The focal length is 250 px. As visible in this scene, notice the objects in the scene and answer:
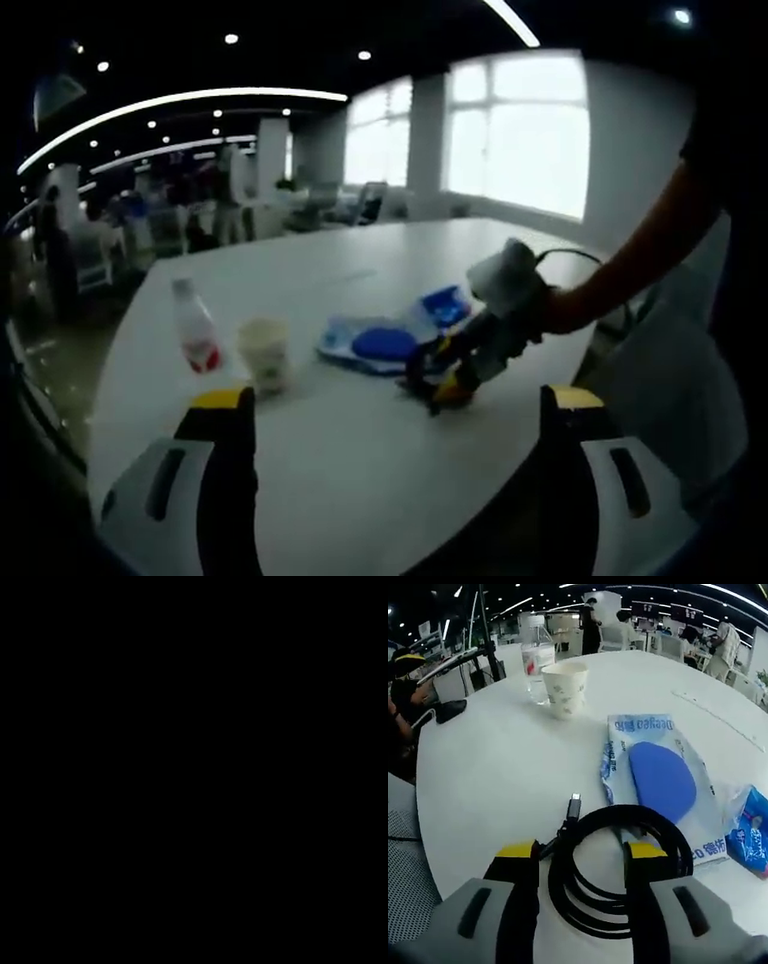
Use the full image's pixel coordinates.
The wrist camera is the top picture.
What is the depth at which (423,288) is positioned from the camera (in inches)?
25.24

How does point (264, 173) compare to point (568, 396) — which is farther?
point (264, 173)

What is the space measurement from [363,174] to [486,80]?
2.573 metres

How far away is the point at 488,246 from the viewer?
1.112 m

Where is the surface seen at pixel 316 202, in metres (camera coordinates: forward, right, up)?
(2.979, -0.976, 1.016)

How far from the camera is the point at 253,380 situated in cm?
28.2

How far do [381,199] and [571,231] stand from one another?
1.926 meters

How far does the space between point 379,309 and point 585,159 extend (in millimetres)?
2380

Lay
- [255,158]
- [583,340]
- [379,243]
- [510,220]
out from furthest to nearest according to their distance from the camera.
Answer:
1. [255,158]
2. [510,220]
3. [379,243]
4. [583,340]

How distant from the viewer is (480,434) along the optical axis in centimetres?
24.9

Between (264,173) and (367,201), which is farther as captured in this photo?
(264,173)

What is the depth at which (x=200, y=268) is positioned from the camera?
0.681 m

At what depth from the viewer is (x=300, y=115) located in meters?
5.272

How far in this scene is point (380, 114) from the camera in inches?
135.06

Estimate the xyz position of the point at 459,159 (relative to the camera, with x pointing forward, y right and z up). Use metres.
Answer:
(2.704, 0.771, 1.459)

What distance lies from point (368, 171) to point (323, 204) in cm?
140.8

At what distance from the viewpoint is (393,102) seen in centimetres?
318.8

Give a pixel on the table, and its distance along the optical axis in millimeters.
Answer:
(361,480), 194 millimeters
